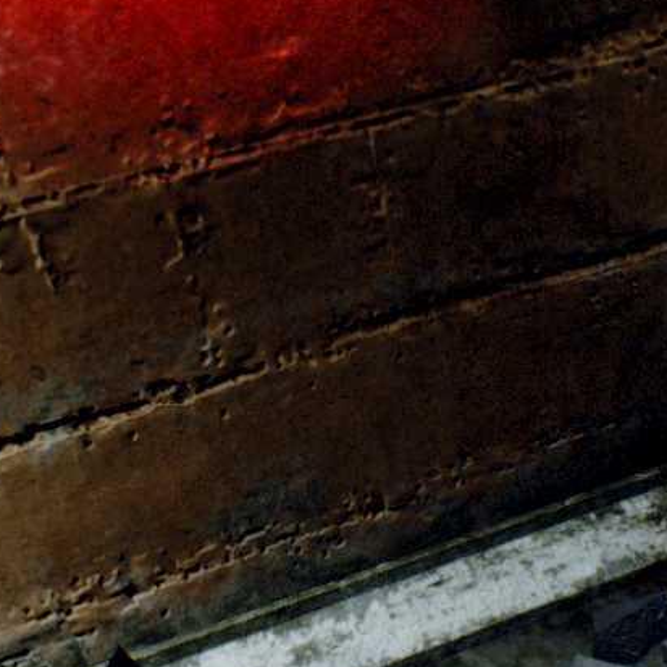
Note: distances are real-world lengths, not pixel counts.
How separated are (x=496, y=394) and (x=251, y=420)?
45 centimetres

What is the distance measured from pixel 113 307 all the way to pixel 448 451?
2.06ft

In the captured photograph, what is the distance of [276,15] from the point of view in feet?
2.52

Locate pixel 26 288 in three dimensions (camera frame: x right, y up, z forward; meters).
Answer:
(-0.44, 0.06, 0.71)

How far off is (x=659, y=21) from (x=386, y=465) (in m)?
0.83

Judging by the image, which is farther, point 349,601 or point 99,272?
point 349,601

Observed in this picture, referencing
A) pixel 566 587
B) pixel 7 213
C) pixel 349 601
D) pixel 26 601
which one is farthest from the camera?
pixel 566 587

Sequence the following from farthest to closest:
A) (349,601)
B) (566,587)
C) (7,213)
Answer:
(566,587), (349,601), (7,213)

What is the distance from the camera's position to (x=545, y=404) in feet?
3.28

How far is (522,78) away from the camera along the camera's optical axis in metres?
0.89

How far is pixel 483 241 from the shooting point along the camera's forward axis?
91 centimetres

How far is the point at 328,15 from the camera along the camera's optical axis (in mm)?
788

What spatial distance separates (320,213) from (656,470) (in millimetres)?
864

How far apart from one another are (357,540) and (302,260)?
52cm

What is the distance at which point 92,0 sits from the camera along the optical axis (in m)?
0.70

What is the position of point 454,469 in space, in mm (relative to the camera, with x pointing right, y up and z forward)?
(223, -259, 965)

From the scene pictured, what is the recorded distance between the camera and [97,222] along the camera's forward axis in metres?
0.73

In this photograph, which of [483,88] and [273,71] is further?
[483,88]

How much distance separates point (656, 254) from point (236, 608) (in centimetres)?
99

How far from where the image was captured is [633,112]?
3.14 ft

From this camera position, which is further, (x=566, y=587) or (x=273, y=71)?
(x=566, y=587)

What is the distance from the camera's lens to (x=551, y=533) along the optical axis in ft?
3.35

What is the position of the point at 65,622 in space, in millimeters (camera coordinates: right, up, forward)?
(-459, -495, 788)
